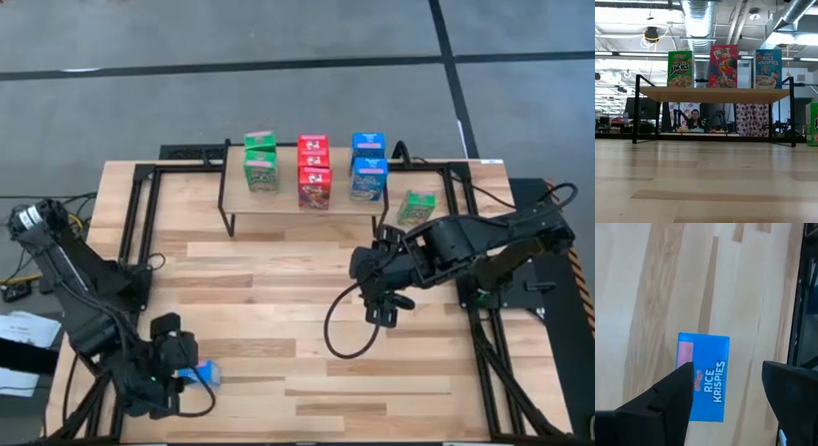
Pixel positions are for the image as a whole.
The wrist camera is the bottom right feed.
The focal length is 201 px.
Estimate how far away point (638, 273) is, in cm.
27.1
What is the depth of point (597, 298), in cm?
26.0
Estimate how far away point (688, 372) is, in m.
0.091
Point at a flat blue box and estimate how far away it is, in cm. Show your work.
Location: (704, 376)
Edges: (697, 420), (704, 334)
Apparent size = sqrt((704 - 697)**2 + (420 - 334)**2) = 86 px
True size ~ 6.8 cm
Distance from the camera = focal length * true size / apparent size = 201 * 6.8 / 86 = 15.9 cm
